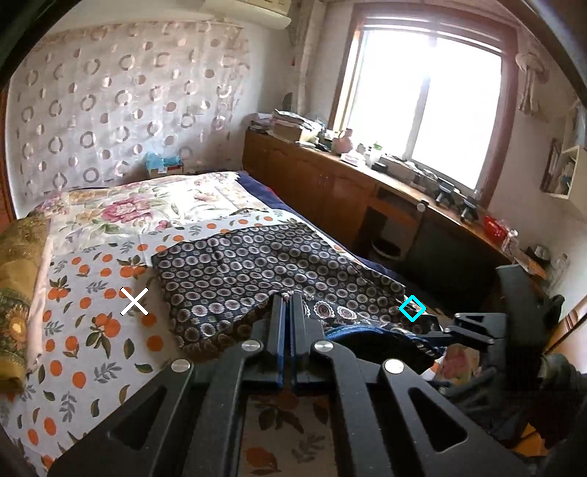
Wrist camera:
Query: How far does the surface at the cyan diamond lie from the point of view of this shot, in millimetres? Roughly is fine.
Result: 279 millimeters
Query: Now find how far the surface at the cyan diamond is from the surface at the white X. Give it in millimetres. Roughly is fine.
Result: 370 millimeters
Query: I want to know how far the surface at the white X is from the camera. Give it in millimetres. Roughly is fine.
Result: 232 millimeters
